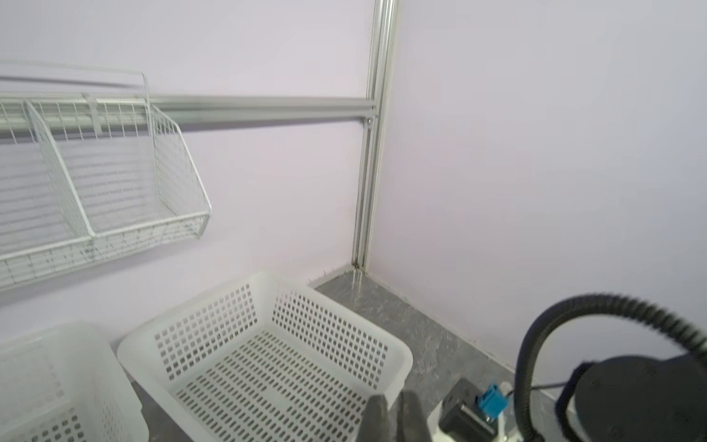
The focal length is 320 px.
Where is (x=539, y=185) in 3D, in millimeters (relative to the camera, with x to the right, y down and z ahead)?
(338, -59, 545)

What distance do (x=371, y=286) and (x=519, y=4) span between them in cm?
60.6

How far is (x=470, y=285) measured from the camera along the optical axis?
2.233 ft

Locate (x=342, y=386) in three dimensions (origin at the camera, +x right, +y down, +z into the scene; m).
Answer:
(-0.016, 0.261, 0.530)

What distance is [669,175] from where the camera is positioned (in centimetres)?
42.0

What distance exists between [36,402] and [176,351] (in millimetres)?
164

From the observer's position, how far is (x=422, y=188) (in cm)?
72.0

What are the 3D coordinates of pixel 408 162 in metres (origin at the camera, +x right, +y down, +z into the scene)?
(0.132, -0.124, 0.731)

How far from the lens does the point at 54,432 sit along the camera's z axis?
0.45 meters

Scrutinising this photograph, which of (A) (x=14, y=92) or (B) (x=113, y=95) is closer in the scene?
(A) (x=14, y=92)

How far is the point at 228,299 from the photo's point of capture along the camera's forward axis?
0.58 metres

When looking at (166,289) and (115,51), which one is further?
(166,289)

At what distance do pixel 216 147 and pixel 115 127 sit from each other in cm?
13.8

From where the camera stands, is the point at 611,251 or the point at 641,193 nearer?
the point at 641,193

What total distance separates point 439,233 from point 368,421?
66.4 cm

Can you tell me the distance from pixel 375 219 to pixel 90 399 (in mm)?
609

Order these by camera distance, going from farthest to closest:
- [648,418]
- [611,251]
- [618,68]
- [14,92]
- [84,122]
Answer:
[611,251], [618,68], [84,122], [14,92], [648,418]

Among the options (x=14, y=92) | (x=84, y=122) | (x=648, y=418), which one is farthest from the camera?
(x=84, y=122)

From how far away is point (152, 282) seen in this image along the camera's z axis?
55.2cm

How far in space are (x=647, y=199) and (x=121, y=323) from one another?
2.744 ft

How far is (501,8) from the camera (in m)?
0.53

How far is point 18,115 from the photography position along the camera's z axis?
36.8cm

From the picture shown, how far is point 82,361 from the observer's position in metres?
0.47
